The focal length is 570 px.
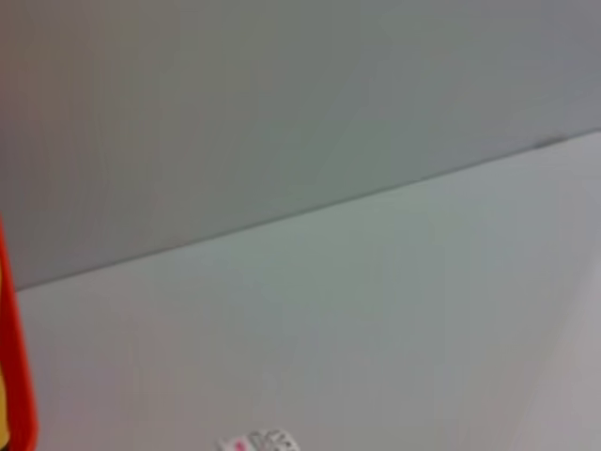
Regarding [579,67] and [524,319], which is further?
[579,67]

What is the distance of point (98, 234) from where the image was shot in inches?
24.32

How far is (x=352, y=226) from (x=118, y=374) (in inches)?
11.40

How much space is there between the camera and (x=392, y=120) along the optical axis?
648 millimetres

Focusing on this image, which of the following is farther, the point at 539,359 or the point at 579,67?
the point at 579,67

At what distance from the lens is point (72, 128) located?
548mm

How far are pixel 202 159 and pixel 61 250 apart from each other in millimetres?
182

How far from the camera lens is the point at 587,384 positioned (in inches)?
18.19

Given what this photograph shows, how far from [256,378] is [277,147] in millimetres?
252

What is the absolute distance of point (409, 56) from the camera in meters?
0.608

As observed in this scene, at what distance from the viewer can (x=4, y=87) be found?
512mm

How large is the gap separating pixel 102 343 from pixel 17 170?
0.613 ft

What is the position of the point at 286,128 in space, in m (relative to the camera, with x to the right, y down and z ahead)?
(-0.021, -0.106, 0.610)

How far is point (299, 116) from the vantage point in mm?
607

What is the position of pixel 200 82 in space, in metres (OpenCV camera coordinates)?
(-0.103, -0.141, 0.556)

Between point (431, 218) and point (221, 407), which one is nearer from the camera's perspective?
point (221, 407)

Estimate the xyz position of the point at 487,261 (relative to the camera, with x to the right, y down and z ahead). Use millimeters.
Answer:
(186, 35, 587)

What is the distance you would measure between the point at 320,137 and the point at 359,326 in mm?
220

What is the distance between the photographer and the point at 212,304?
569 mm

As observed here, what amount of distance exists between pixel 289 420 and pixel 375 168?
332mm

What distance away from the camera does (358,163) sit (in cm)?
66.5
